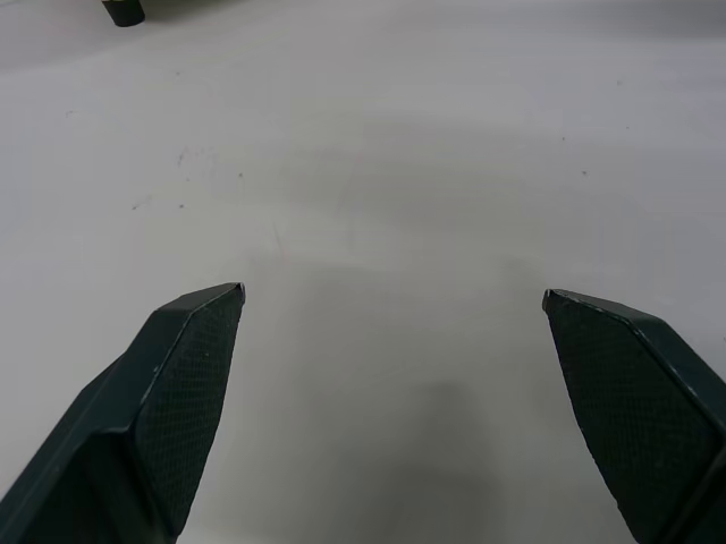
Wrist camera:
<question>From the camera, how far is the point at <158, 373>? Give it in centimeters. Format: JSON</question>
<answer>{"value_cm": 6.2}</answer>
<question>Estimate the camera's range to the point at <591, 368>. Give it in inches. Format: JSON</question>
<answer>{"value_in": 3.2}</answer>
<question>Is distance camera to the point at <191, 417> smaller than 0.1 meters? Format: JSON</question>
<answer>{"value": true}</answer>
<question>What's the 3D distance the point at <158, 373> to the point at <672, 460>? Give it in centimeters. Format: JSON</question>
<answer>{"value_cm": 7.3}</answer>
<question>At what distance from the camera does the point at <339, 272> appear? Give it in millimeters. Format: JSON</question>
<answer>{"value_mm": 149}</answer>
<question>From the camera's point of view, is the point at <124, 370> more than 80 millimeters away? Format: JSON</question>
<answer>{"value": false}</answer>
